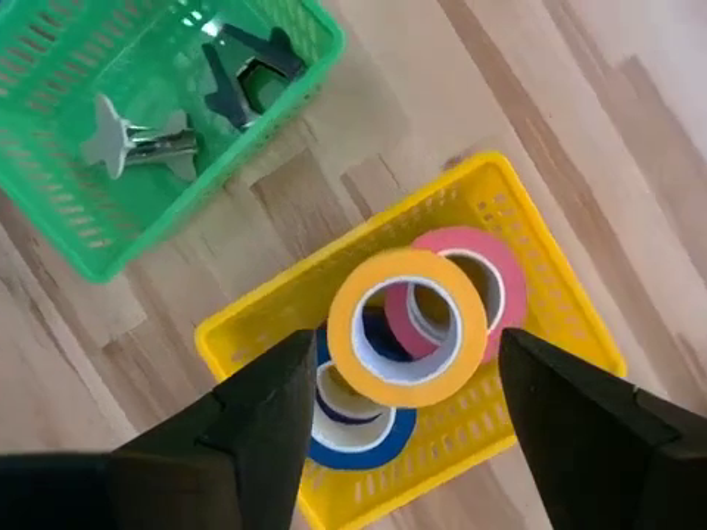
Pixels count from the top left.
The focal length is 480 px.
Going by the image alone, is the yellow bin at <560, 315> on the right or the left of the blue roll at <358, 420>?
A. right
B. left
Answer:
A.
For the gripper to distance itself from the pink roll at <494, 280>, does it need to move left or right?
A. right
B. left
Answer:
B.
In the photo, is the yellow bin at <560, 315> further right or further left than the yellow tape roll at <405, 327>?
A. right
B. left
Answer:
A.
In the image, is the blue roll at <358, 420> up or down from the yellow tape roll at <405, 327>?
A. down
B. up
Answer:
A.
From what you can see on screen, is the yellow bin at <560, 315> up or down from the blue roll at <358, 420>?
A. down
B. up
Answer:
B.
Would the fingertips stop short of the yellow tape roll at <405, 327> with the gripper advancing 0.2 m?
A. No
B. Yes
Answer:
A.
